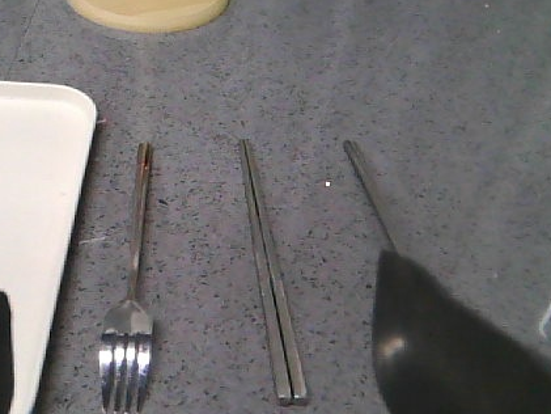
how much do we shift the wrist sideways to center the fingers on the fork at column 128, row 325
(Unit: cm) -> Left by 3 cm
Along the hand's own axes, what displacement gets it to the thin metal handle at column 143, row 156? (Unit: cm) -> Left by 3 cm / down by 8 cm / forward by 29 cm
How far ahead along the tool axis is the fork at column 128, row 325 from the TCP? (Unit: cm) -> 17 cm
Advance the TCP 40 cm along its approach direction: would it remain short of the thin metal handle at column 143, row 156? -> No
